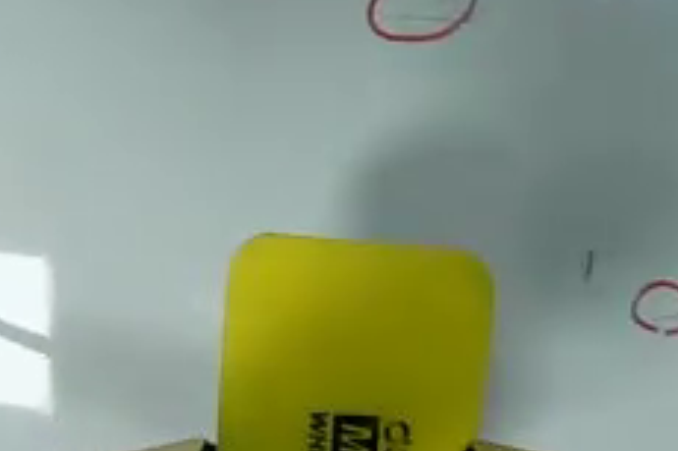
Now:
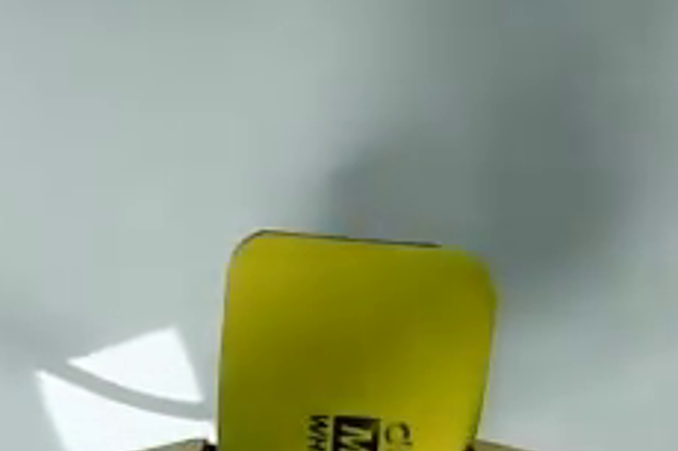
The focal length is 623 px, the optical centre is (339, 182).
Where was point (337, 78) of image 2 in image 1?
out of view
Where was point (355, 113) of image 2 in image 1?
out of view
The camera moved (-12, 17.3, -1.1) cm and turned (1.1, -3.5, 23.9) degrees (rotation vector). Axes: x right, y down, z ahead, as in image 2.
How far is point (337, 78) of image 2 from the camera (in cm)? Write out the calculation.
In image 1: out of view, so can't triangulate
Depth ~ 19.0 cm
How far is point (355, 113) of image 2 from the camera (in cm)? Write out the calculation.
In image 1: out of view, so can't triangulate
Depth ~ 19.0 cm
